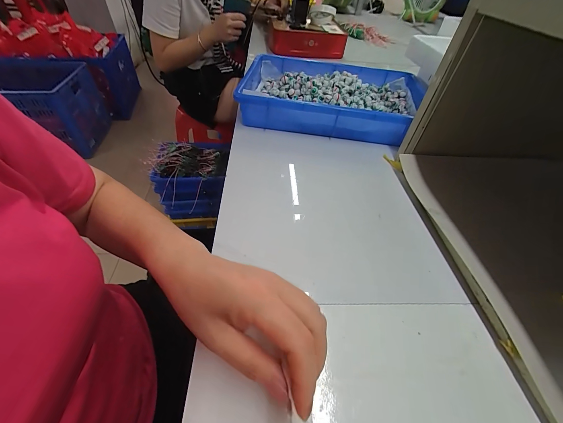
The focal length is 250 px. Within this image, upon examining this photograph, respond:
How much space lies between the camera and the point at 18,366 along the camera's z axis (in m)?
0.147

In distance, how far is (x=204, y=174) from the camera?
947mm

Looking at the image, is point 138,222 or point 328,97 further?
point 328,97

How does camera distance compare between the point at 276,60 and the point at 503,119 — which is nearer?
the point at 503,119

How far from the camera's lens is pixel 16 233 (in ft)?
0.531

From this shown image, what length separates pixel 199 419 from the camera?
189mm

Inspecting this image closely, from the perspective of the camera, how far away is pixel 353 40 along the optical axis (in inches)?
37.31

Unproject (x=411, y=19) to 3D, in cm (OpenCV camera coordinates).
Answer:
(62.1, -91.1, 118.2)

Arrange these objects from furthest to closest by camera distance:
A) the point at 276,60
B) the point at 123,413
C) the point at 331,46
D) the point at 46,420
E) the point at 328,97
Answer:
the point at 331,46
the point at 276,60
the point at 328,97
the point at 123,413
the point at 46,420

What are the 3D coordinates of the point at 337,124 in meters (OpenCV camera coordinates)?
(0.100, -0.156, 0.445)

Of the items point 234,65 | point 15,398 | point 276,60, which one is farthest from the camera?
point 234,65

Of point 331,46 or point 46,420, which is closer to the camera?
point 46,420

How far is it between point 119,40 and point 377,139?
93.80 inches

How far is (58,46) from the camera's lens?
157.8 cm

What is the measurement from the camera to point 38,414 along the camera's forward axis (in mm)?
159

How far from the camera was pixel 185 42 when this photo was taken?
2.868 feet

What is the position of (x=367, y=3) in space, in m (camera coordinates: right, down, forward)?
(0.468, -1.126, 1.345)

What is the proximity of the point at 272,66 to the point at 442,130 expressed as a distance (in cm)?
40.6

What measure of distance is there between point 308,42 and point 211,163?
52.4 cm

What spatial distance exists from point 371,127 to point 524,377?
369 mm

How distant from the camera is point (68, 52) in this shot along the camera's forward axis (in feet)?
5.204

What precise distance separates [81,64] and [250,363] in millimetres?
2116

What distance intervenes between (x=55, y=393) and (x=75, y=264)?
0.088 metres
